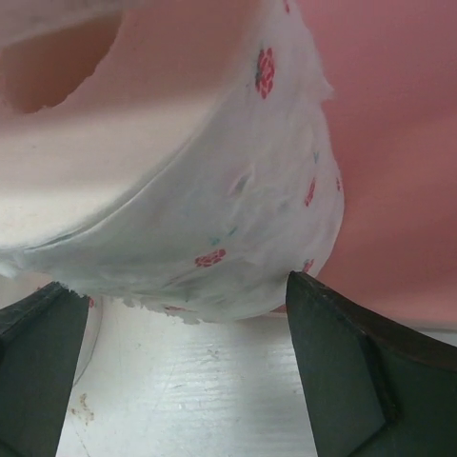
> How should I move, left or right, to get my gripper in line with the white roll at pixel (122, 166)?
Left
